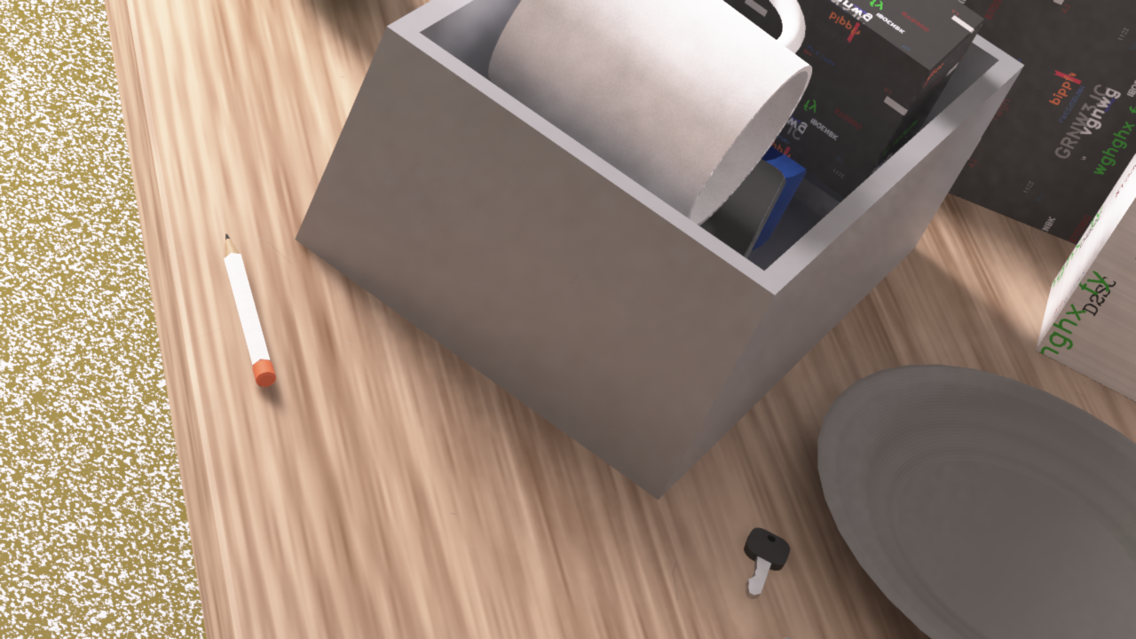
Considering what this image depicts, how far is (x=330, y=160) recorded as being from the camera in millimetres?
1233

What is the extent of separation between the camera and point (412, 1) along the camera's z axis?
1450 millimetres

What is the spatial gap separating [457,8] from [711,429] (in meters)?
0.213

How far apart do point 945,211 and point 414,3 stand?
0.987 ft

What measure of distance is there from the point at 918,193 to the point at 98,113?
115.7 centimetres

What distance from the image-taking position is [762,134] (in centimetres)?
127.4

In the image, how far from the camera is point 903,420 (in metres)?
1.315

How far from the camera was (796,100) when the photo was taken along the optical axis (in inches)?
49.62

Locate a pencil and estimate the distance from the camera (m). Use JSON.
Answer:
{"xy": [248, 317], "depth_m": 1.193}

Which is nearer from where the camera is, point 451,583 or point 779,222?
point 451,583

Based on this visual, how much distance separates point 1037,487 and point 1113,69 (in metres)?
0.252

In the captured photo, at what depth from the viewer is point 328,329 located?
1.221 metres

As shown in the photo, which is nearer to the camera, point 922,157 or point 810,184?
point 922,157

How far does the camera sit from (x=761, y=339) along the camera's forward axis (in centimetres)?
119.6

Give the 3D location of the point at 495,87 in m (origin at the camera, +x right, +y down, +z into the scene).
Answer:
(-0.030, -0.097, 1.188)

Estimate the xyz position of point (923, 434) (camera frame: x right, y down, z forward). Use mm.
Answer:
(165, 53, 1318)

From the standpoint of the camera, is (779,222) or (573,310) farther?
(779,222)

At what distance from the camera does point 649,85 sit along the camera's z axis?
119.8 cm
